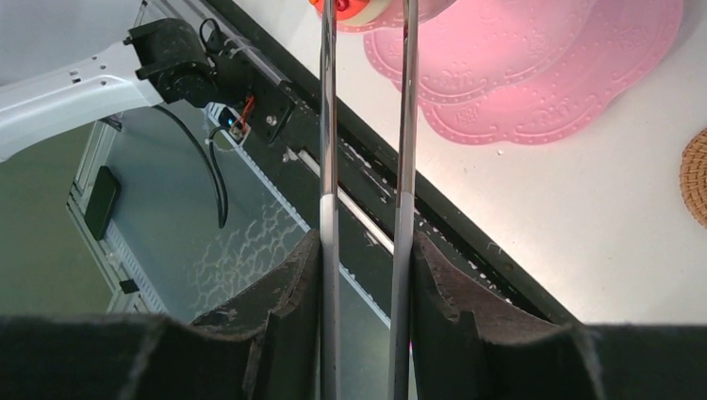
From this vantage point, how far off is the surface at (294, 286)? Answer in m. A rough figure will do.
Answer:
I'd estimate 0.09 m.
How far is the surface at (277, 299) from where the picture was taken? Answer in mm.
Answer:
Maybe 87 mm.
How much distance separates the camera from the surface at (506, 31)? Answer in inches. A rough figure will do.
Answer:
Approximately 11 in.
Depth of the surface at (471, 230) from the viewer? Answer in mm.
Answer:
Its depth is about 411 mm.
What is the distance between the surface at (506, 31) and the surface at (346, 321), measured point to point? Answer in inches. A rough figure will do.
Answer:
My estimate is 15 in.
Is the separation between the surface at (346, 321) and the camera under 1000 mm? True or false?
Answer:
True.
